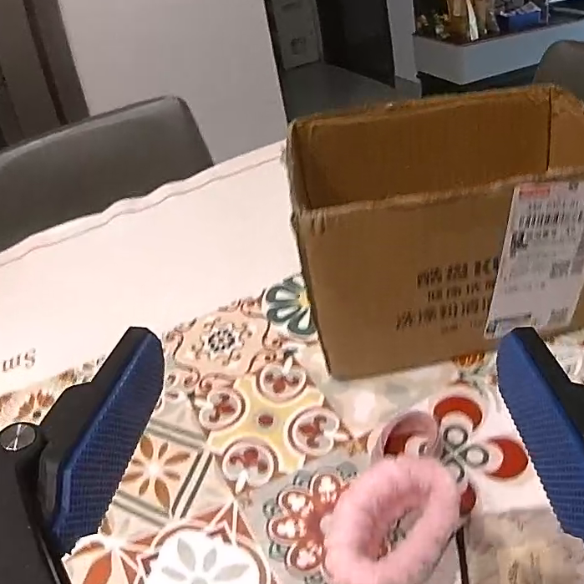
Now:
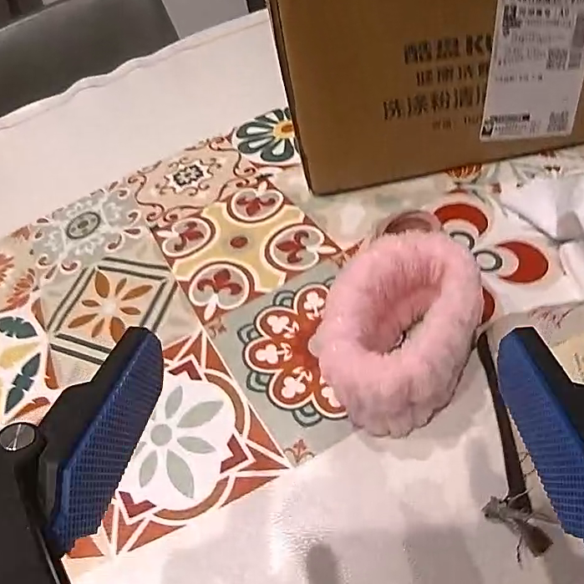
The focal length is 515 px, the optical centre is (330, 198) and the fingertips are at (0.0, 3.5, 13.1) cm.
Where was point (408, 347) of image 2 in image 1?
[393, 557]
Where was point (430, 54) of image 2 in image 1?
[441, 277]
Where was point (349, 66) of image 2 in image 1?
[367, 290]
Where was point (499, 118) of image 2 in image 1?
[502, 319]
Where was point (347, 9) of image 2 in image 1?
[365, 247]
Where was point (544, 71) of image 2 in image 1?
[547, 279]
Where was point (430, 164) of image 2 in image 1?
[438, 354]
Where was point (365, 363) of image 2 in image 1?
[360, 568]
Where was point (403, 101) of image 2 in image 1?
[414, 313]
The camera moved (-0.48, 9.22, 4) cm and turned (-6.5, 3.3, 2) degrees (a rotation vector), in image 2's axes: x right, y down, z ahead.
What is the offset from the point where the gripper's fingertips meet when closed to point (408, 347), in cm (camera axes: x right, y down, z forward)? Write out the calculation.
Same point in image 1: (393, 557)
Lens distortion: too large to triangulate
Estimated depth: about 17.8 cm
Right of the camera: about 2.8 cm
Down from the camera: about 5.3 cm
From the fingertips = (right, down, depth) - fingertips = (2.8, 5.3, 17.8) - (0.0, 3.5, 13.1) = (2.8, 1.8, 4.7) cm
Between the fingers? no
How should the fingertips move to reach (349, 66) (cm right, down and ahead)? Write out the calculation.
Same point in image 1: (367, 290)
Lens distortion: small
Without the rotation = (367, 290) rotated by (6.5, -3.3, -2) degrees = (339, 230)
Shift in y = 230 - 66 = 164 px
Pixels from centre = 230 - 198 = 32 px
Depth = (focal length * move down - pixels from centre * move ahead) / shift = (515 * 9.22 - 32 * 4) / 164 = (4748.3 - 128) / 164 = 4620.3 / 164 = 28.2 cm
Right of the camera: about 1.1 cm
Down from the camera: about -7.4 cm
From the fingertips = (right, down, depth) - fingertips = (1.1, -7.4, 28.2) - (0.0, 3.5, 13.1) = (1.1, -10.9, 15.1) cm
Between the fingers? no
